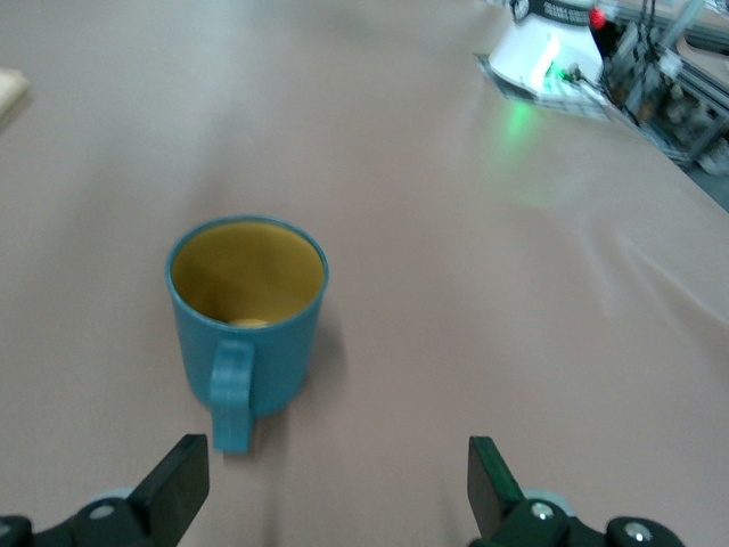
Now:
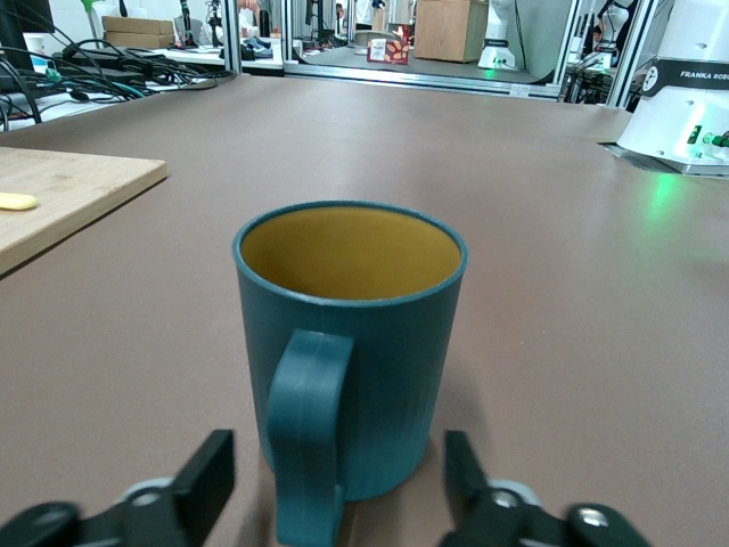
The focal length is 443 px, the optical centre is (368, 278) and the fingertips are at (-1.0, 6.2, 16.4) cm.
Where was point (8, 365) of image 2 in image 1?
out of view
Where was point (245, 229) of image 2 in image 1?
[173, 252]
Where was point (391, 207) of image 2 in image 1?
[277, 224]
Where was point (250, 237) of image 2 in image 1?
[176, 259]
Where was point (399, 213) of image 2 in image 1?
[283, 228]
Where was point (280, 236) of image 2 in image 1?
[197, 251]
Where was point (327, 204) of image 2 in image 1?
[230, 220]
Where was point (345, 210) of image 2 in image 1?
[243, 225]
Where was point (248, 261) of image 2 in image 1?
[177, 284]
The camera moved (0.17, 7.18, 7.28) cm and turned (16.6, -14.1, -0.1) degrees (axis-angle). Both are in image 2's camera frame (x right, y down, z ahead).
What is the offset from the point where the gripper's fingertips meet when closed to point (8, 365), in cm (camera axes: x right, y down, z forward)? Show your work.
Same point in image 1: out of view, so can't triangulate
Depth by eye ≈ 22.1 cm
Right of the camera ≈ -18.2 cm
Down from the camera ≈ 4.4 cm
Offset = (right, down, depth) - fingertips = (-18.2, 4.4, 22.1) - (-1.0, 6.2, 16.4) = (-17.2, -1.8, 5.7) cm
Between the fingers? no
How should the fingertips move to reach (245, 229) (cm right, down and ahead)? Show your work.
Same point in image 1: (173, 252)
Lens distortion: small
Corrected for the turn = (173, 252) rotated by (-16.6, 14.1, 0.1) degrees = (290, 380)
Shift in y = 380 - 229 = 151 px
Pixels from centre = 380 - 278 = 102 px
Depth = (focal length × move down - pixels from centre × move ahead) / shift = (443 × 7.18 - 102 × 7.28) / 151 = (3180.74 - 742.56) / 151 = 2438.18 / 151 = 16.1 cm
Right of the camera = (x - centre x) × depth / focal length = (245 - 368) × 16.1 / 443 = -4.5 cm
Down from the camera = (y - centre y) × depth / focal length = (229 - 278) × 16.1 / 443 = -1.8 cm
Offset = (right, down, depth) - fingertips = (-4.5, -1.8, 16.1) - (-1.0, 6.2, 16.4) = (-3.5, -8.0, -0.3) cm
Between the fingers? no
